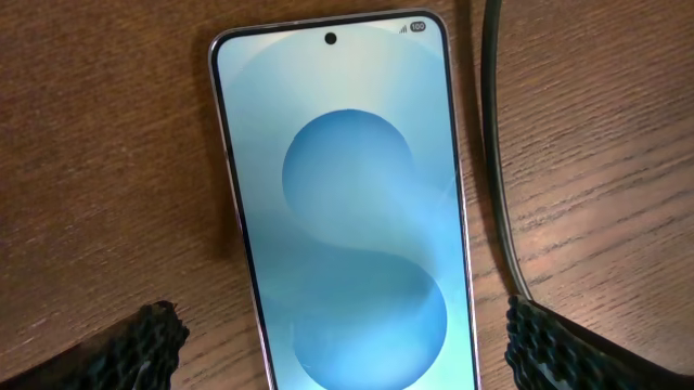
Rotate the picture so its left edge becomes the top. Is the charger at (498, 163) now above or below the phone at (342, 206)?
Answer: Below.
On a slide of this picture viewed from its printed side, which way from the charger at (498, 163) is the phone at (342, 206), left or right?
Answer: Left.
